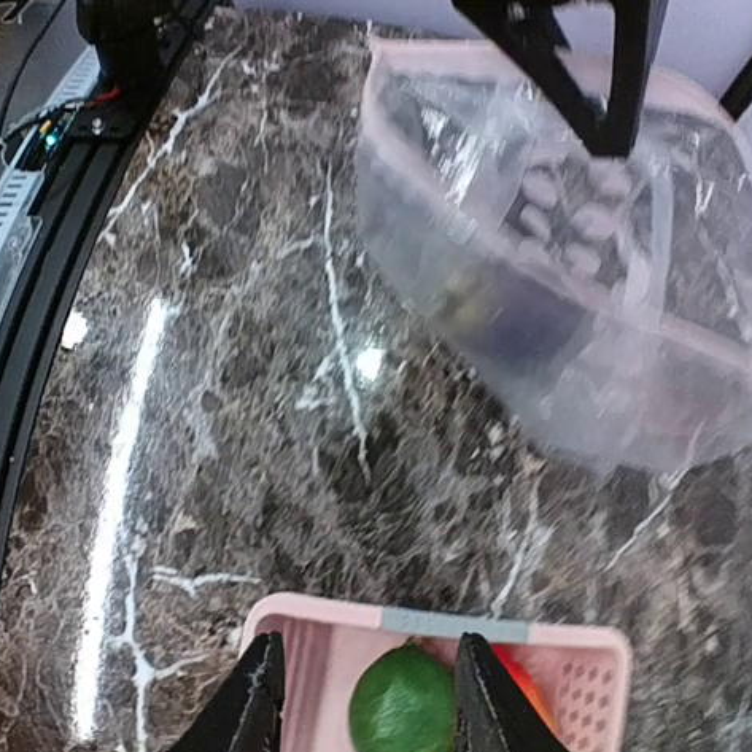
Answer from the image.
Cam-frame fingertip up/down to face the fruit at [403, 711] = down
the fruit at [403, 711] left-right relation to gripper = right
